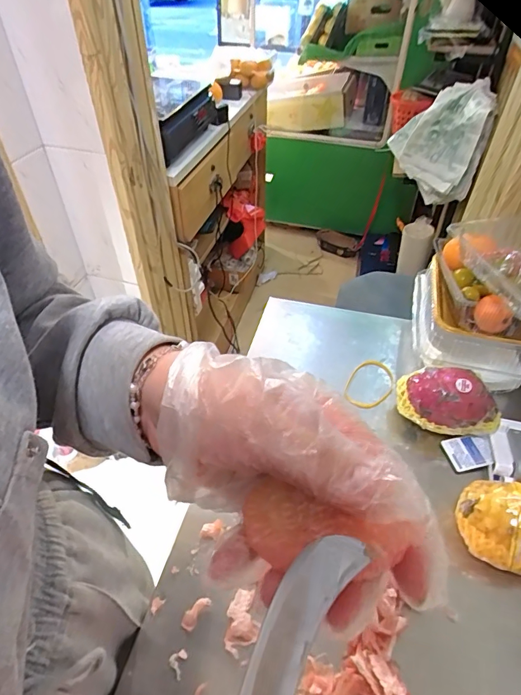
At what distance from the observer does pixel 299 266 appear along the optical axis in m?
2.18

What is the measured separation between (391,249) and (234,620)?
6.428 feet

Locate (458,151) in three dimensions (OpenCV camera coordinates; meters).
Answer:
(0.601, -0.594, 1.292)

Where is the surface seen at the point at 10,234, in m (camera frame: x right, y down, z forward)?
(-0.145, -0.066, 0.247)

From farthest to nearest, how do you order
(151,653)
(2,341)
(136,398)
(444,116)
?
(444,116) > (151,653) > (136,398) > (2,341)

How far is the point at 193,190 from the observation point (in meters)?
1.13

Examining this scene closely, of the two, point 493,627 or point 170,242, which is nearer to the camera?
point 493,627

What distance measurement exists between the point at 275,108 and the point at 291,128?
0.398 ft

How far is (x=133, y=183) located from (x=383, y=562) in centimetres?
88.4

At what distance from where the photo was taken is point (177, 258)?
44.03 inches

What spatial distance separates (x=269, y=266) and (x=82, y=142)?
4.700ft

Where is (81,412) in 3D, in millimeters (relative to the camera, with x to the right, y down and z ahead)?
(-102, 37, 242)

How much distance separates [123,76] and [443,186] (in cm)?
102.8

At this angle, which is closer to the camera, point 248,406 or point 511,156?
point 248,406

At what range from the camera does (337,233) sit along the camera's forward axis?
222.4cm

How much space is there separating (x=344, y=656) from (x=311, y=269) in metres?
1.91

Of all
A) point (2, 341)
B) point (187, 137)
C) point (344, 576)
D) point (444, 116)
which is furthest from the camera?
point (444, 116)

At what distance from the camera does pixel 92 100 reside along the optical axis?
0.72 metres

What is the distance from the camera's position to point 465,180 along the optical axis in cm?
130.9

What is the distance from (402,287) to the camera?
135.0 centimetres

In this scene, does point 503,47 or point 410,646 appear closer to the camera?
point 410,646

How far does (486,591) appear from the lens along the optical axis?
464mm

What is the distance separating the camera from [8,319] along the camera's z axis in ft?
0.63
